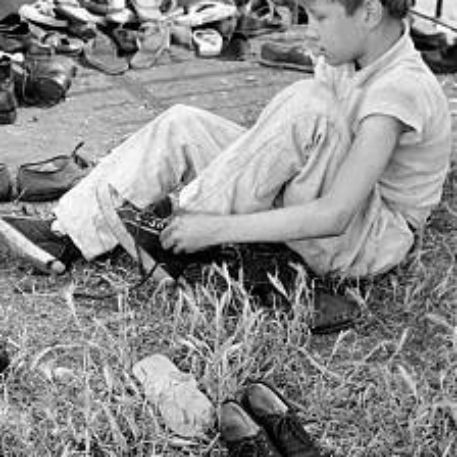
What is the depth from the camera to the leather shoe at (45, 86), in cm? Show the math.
Edge pixels: (14, 83), (72, 83)
True size across the line of sight ~ 24.4 cm
Size in pixels = 72 - 14 = 58 px
Focal length ~ 1270 px
Distance = focal length * true size / size in pixels = 1270 * 24.4 / 58 = 534.3 cm
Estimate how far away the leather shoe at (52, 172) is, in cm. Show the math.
Edge pixels: (14, 191), (90, 163)
True size across the line of sight ~ 28.4 cm
Size in pixels = sqrt((90 - 14)**2 + (191 - 163)**2) = 81 px
Distance = focal length * true size / size in pixels = 1270 * 28.4 / 81 = 445.3 cm
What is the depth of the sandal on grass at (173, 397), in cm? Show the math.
Edge pixels: (146, 356), (204, 436)
True size across the line of sight ~ 24.5 cm
Size in pixels = sqrt((204 - 146)**2 + (436 - 356)**2) = 99 px
Distance = focal length * true size / size in pixels = 1270 * 24.5 / 99 = 314.3 cm
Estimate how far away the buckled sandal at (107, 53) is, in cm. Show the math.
Edge pixels: (82, 62), (128, 62)
True size across the line of sight ~ 21.2 cm
Size in pixels = 128 - 82 = 46 px
Distance = focal length * true size / size in pixels = 1270 * 21.2 / 46 = 585.3 cm
